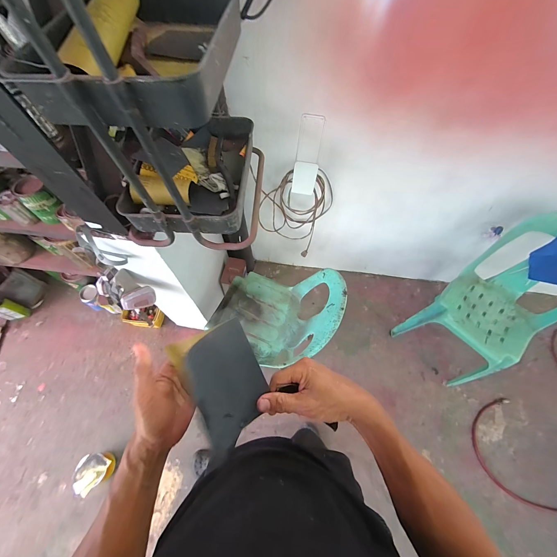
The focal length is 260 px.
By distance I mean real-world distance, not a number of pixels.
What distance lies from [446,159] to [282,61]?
0.717 m

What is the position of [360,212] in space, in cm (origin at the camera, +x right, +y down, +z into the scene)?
(41.4, -33.3, 130.4)

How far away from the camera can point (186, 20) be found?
59.5 centimetres

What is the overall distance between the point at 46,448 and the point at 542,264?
2.388m

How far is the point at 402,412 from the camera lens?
130.2cm

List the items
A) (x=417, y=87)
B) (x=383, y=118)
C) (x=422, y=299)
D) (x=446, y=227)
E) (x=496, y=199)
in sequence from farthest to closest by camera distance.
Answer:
(x=422, y=299)
(x=446, y=227)
(x=496, y=199)
(x=383, y=118)
(x=417, y=87)

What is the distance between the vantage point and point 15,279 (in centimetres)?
140.5

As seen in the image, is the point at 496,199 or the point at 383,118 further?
the point at 496,199

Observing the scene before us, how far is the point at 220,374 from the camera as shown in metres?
0.316

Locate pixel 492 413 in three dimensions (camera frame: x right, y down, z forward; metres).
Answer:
(1.083, 0.684, 1.289)

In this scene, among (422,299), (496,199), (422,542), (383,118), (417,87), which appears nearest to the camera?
(422,542)

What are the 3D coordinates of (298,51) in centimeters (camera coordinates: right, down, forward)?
(6.0, -68.6, 78.0)

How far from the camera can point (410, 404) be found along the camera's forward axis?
132.4cm

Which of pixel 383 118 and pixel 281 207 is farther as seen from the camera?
pixel 281 207

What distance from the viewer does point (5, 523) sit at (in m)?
1.150

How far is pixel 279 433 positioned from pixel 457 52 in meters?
1.593

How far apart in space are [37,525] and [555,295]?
115.71 inches

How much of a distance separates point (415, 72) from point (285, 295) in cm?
88.8

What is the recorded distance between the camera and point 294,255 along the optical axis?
1.680 meters

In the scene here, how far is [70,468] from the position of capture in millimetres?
1212

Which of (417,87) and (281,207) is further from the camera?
(281,207)

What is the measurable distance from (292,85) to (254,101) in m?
0.138

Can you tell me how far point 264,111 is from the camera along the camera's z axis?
0.926 meters
